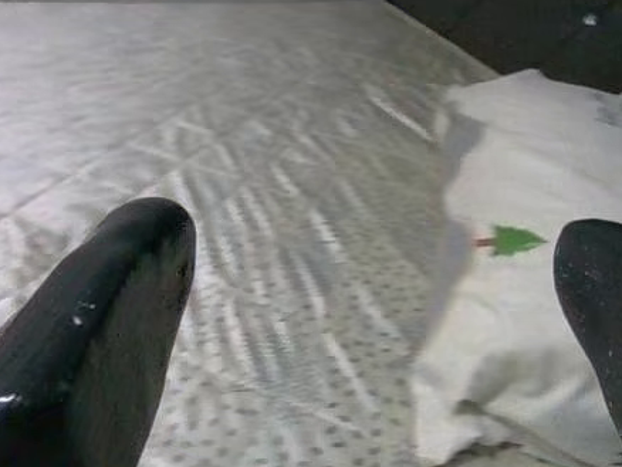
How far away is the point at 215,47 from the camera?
3.703 feet

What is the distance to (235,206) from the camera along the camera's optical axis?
72.3 cm

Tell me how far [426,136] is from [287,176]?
27.0 cm

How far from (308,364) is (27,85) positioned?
2.253ft

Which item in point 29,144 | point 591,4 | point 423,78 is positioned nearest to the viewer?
point 29,144

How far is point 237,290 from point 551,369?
31.4cm

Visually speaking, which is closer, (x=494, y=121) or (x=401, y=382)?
(x=401, y=382)

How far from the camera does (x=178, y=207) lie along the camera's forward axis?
0.10 meters

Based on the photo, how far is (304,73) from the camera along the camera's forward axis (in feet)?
3.55

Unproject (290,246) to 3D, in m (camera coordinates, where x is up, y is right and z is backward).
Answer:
(-0.015, -0.023, -0.673)

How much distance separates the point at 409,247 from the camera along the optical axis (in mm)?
693

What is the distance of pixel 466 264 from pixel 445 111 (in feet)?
1.23

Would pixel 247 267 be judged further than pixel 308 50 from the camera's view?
No

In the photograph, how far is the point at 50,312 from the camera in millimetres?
68

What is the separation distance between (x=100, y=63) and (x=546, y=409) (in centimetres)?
90.7

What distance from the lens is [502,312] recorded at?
0.46 metres

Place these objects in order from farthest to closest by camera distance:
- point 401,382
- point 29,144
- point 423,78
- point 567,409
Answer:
point 423,78
point 29,144
point 401,382
point 567,409

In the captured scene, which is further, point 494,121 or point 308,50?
point 308,50

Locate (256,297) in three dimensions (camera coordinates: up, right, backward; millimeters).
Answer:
(-66, -55, -602)

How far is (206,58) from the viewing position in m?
1.08

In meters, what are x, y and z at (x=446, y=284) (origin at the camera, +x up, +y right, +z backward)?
(-0.047, 0.125, -0.529)

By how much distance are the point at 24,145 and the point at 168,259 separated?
79.5 centimetres

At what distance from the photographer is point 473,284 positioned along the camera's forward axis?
0.48 meters
